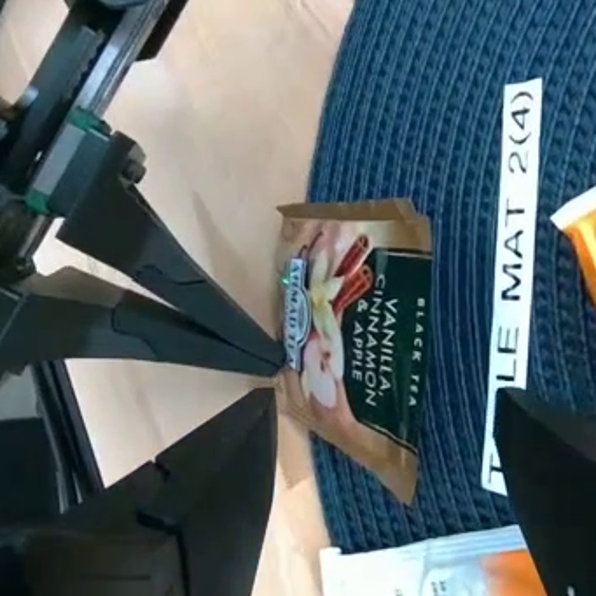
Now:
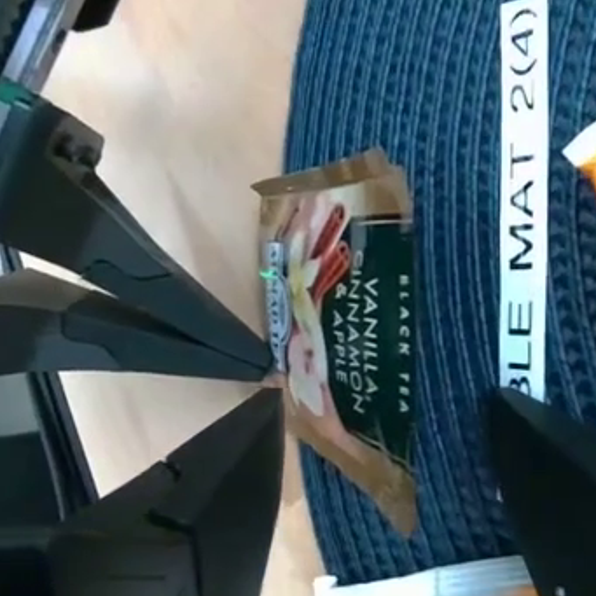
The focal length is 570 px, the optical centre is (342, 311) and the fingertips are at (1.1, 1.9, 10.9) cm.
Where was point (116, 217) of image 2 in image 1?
[163, 229]
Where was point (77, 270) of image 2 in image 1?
[130, 273]
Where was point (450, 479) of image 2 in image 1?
[443, 468]
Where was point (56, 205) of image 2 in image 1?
[120, 218]
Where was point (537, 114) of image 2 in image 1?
[529, 177]
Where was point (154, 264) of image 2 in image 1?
[191, 271]
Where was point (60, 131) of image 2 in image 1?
[128, 157]
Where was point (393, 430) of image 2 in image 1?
[402, 420]
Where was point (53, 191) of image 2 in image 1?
[120, 207]
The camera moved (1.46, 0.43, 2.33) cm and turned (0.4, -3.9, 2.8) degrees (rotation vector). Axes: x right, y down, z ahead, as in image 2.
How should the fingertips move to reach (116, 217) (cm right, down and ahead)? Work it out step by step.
Same point in image 1: (163, 229)
Lens distortion: small
Corrected for the turn = (163, 229) rotated by (-0.4, 3.9, -2.8) degrees = (201, 242)
Shift in x = 201 - 116 = 85 px
Pixels from centre = 201 - 342 = -141 px
Depth = (focal length * move right - pixels from centre * move ahead) / shift = (570 * 1.46 - (-141) * 2.33) / 85 = (832.2 - (-328.53)) / 85 = 1160.73 / 85 = 13.7 cm
Right of the camera = (x - centre x) * depth / focal length = (116 - 342) * 13.7 / 570 = -5.4 cm
Down from the camera = (y - centre y) * depth / focal length = (217 - 311) * 13.7 / 570 = -2.3 cm
From the fingertips = (right, down, depth) - fingertips = (-5.4, -2.3, 13.7) - (1.1, 1.9, 10.9) = (-6.5, -4.2, 2.8) cm
Would the fingertips close on that exact spot? no
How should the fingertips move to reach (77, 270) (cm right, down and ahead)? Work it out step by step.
Same point in image 1: (130, 273)
Lens distortion: small
Corrected for the turn = (130, 273) rotated by (-0.4, 3.9, -2.8) degrees = (172, 287)
Shift in x = 172 - 77 = 95 px
Pixels from centre = 172 - 342 = -170 px
Depth = (focal length * move right - pixels from centre * move ahead) / shift = (570 * 1.46 - (-170) * 2.33) / 95 = (832.2 - (-396.1)) / 95 = 1228.3 / 95 = 12.9 cm
Right of the camera = (x - centre x) * depth / focal length = (77 - 342) * 12.9 / 570 = -6.0 cm
Down from the camera = (y - centre y) * depth / focal length = (270 - 311) * 12.9 / 570 = -0.9 cm
From the fingertips = (right, down, depth) - fingertips = (-6.0, -0.9, 12.9) - (1.1, 1.9, 10.9) = (-7.1, -2.8, 2.0) cm
Would the fingertips close on that exact spot? no
